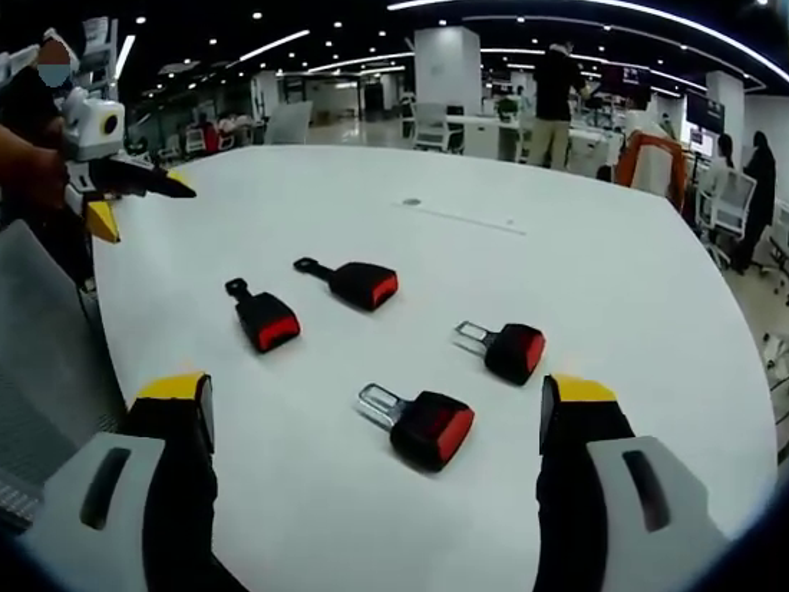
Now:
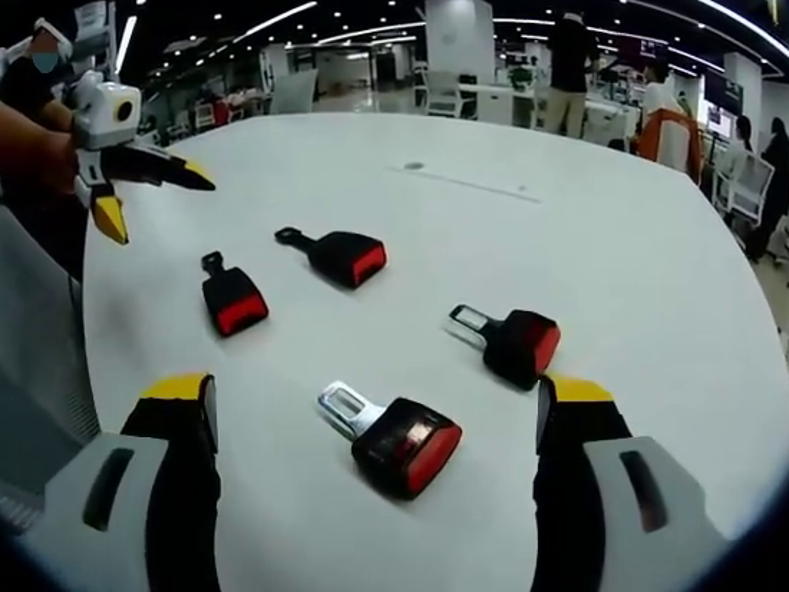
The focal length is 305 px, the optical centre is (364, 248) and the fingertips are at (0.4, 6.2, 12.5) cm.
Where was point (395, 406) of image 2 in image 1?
[421, 397]
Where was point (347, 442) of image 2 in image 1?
[382, 430]
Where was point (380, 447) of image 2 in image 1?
[414, 426]
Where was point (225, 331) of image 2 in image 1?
[263, 348]
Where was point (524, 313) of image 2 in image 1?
[515, 326]
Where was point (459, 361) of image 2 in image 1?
[465, 365]
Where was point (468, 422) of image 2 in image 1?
[478, 409]
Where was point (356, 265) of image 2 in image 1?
[375, 291]
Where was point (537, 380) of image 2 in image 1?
[533, 378]
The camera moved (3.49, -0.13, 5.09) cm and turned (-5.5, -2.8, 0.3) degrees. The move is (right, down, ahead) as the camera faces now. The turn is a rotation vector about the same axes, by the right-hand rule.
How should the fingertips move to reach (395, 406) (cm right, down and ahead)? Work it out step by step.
Match in image 1: (421, 397)
Lens distortion: large, but it has little effect on this depth
With the camera's turn undone = (421, 397) rotated by (5.5, 2.8, -0.3) degrees = (435, 363)
Parallax in y = 363 − 406 = -43 px
Pixels from centre = 363 − 248 = 115 px
Depth = (focal length × move down − pixels from centre × move ahead) ÷ parallax = (305 × (-0.13) − 115 × 5.09) ÷ (-43) = (-39.65 − 585.35) ÷ (-43) = -625 ÷ (-43) = 14.5 cm
Right of the camera ≈ 1.6 cm
Down from the camera ≈ 8.3 cm
Offset = (right, down, depth) − fingertips = (1.6, 8.3, 14.5) − (0.4, 6.2, 12.5) = (1.2, 2.1, 2.0) cm
Is that point where the fingertips would close? no
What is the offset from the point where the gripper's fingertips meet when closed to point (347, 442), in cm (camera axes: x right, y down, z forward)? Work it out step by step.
Match in image 1: (382, 430)
Lens distortion: too large to triangulate
Estimated depth ≈ 16.0 cm
Right of the camera ≈ -1.0 cm
Down from the camera ≈ 11.9 cm
Offset = (right, down, depth) − fingertips = (-1.0, 11.9, 16.0) − (0.4, 6.2, 12.5) = (-1.4, 5.7, 3.5) cm
Is that point where the fingertips would close? no
